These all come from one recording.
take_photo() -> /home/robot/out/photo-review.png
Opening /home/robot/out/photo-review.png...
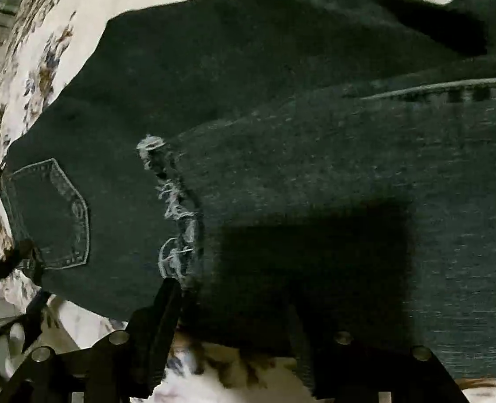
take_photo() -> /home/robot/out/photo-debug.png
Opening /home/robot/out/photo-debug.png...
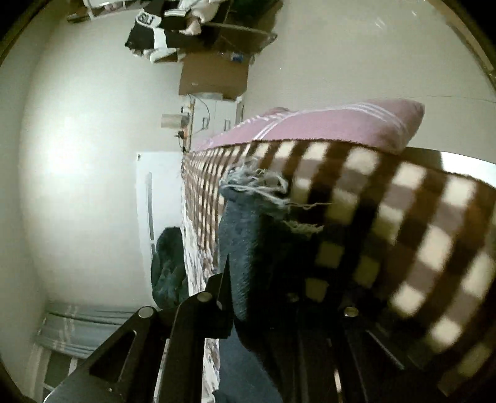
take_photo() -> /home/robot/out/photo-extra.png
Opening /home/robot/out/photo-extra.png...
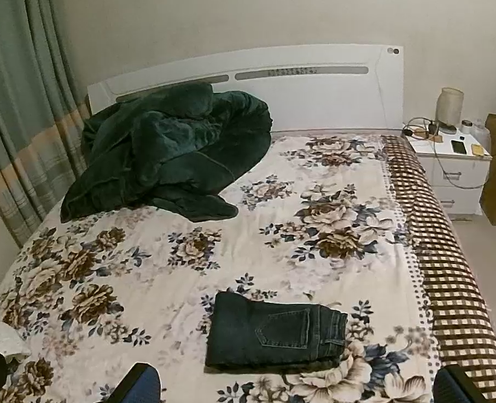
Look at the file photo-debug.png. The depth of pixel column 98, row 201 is 1.482 m.
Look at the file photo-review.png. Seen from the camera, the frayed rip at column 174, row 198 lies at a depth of 0.122 m.
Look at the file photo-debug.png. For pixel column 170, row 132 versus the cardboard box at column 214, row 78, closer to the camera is the cardboard box at column 214, row 78.
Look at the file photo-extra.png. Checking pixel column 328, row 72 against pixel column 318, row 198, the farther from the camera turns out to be pixel column 328, row 72.
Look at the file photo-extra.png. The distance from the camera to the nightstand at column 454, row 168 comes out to 1.502 m.
